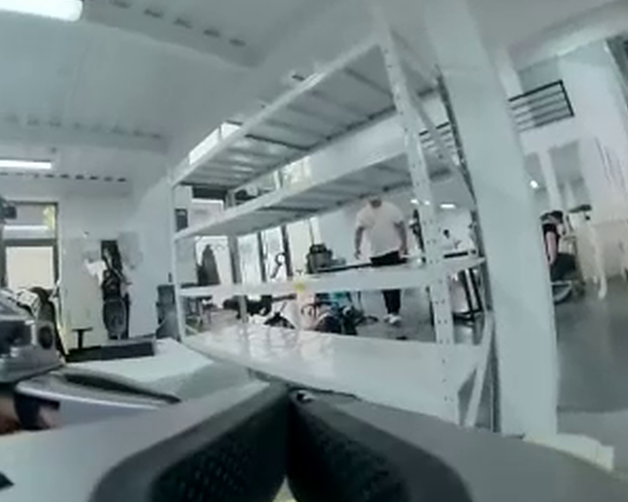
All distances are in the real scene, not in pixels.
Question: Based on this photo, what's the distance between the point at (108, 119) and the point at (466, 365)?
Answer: 3.88 metres

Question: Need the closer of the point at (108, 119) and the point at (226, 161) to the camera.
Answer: the point at (226, 161)

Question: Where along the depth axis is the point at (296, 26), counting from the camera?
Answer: 1.93 metres

